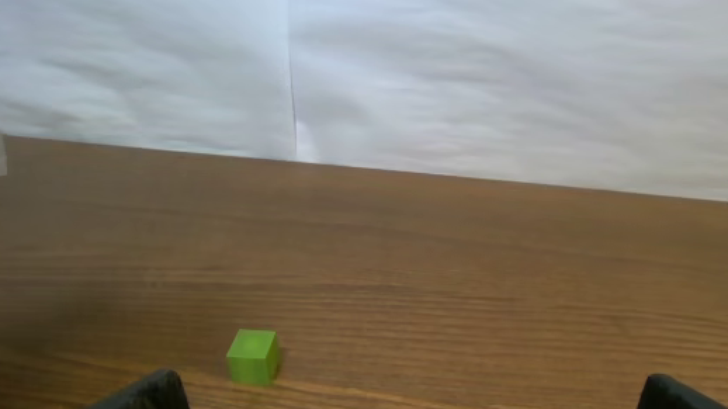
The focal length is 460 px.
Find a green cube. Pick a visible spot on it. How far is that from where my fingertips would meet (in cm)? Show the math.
Where the fingertips would meet: pixel (410, 397), depth ≈ 9.9 cm
Green cube: pixel (253, 354), depth ≈ 30.8 cm
Forward = object depth - fingertip depth = 30.8 - 9.9 = 20.9 cm
Right of the fingertips ≈ -10.5 cm
Down from the fingertips ≈ 3.5 cm
Total distance = √(forward² + right² + down²) = √(20.9² + (-10.5)² + 3.5²) = 23.6 cm
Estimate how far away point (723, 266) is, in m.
0.47
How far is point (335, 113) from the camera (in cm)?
61.4
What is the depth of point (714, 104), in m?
0.55
